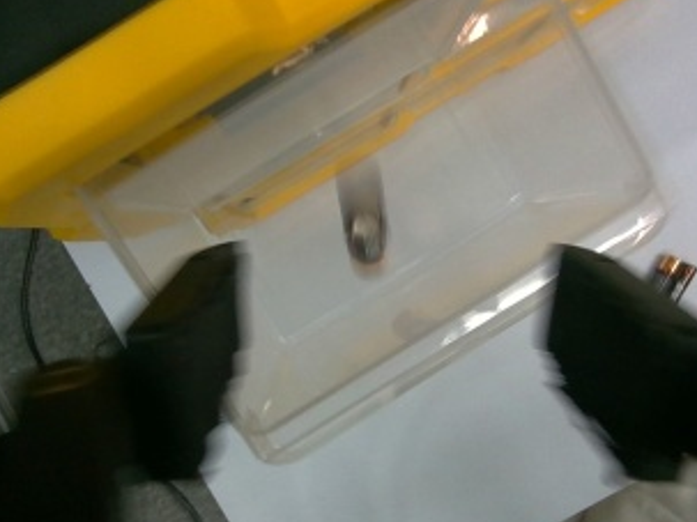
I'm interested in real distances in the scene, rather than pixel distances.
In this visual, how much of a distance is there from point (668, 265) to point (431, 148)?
219 millimetres

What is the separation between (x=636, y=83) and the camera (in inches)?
15.84

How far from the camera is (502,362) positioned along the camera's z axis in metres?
0.420

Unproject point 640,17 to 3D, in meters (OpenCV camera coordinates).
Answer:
(0.235, -0.196, 0.398)

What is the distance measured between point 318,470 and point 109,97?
1.283 feet

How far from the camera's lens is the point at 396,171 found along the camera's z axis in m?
0.404

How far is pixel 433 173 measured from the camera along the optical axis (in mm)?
405

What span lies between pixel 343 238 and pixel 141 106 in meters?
0.314

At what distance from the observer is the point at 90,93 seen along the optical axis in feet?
0.309

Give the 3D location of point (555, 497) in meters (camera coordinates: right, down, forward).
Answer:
(0.180, 0.207, 0.431)

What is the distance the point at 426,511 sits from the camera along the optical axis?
1.409 ft

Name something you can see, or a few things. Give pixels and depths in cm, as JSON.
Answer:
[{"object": "drawer", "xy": [380, 217], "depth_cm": 40.7}]

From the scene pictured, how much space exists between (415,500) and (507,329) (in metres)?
0.167

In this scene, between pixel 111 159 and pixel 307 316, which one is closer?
pixel 111 159

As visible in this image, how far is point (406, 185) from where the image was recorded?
405mm

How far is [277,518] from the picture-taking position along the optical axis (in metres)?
0.427

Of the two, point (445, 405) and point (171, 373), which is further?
point (445, 405)

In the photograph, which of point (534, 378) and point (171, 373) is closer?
point (171, 373)
